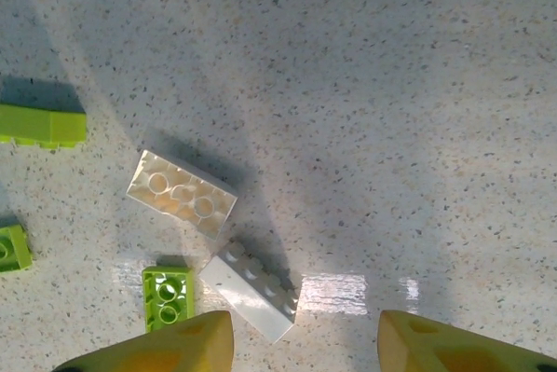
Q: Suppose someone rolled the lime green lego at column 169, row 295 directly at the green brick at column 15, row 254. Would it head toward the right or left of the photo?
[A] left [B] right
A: [A] left
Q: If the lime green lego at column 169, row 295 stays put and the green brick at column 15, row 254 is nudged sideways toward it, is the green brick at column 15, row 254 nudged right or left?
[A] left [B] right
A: [B] right
